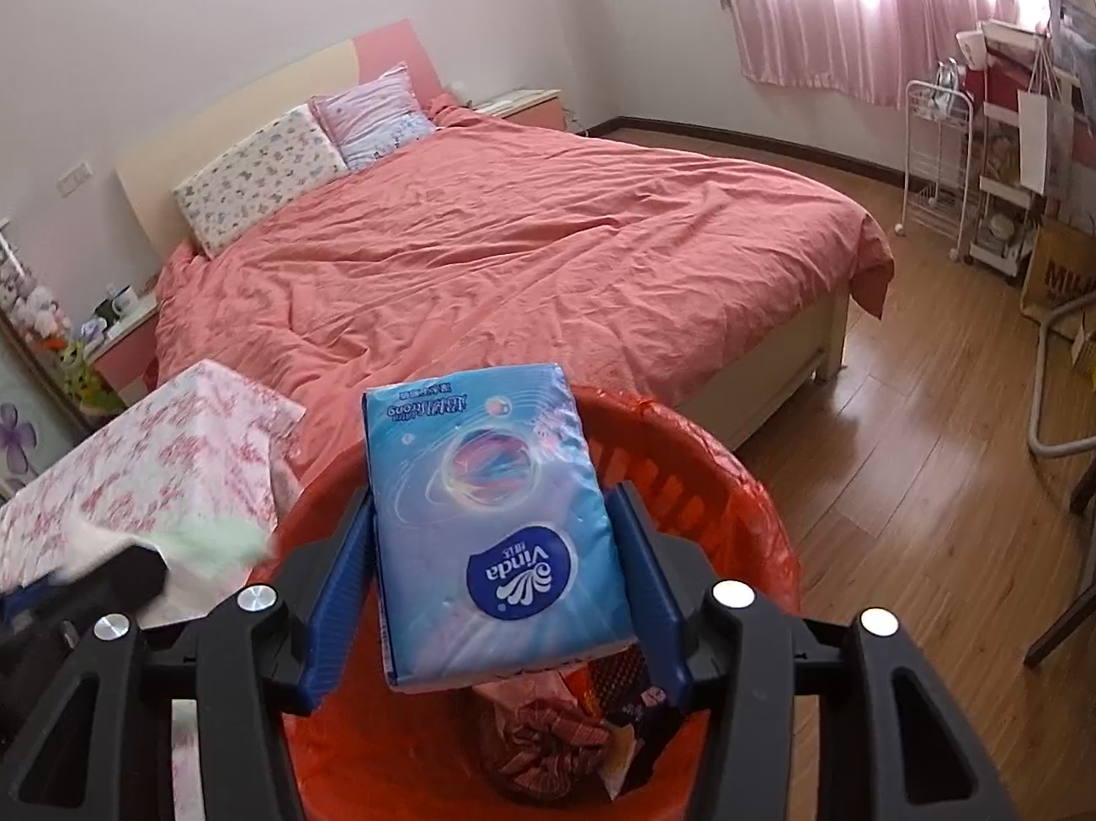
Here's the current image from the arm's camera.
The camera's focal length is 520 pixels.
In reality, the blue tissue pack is 5 centimeters wide.
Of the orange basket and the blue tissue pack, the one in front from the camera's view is the blue tissue pack.
